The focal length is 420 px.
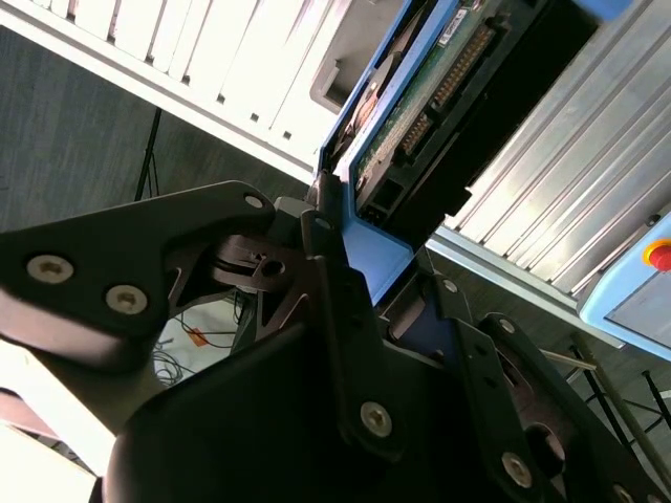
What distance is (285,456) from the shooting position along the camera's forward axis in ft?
0.200

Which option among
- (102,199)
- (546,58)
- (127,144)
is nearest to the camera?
(546,58)

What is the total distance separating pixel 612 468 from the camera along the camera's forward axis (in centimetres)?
8.6

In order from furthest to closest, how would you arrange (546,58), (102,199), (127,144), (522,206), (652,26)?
(102,199) → (127,144) → (522,206) → (652,26) → (546,58)

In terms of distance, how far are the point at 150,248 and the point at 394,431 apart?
0.182ft

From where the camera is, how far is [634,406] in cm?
180.7

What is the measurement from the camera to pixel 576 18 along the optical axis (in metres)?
0.094

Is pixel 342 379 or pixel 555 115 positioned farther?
pixel 555 115

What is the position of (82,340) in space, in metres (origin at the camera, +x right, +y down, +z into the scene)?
(-0.039, 0.014, 0.063)

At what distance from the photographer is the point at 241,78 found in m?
0.431

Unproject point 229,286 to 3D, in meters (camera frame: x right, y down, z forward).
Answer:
(-0.030, 0.011, 0.116)

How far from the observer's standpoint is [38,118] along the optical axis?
4.142 ft

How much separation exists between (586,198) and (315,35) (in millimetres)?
365

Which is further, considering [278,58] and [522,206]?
[522,206]

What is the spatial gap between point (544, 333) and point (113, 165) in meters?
1.660

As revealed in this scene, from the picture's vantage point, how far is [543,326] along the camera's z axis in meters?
1.573

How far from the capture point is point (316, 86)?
42.6 centimetres

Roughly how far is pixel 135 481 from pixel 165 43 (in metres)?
0.458

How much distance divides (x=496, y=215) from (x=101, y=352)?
0.505 meters

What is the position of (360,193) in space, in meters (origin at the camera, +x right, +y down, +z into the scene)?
(0.008, -0.018, 0.135)

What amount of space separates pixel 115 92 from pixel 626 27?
4.132 feet

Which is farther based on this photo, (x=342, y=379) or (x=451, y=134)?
(x=451, y=134)

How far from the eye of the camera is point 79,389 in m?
0.064
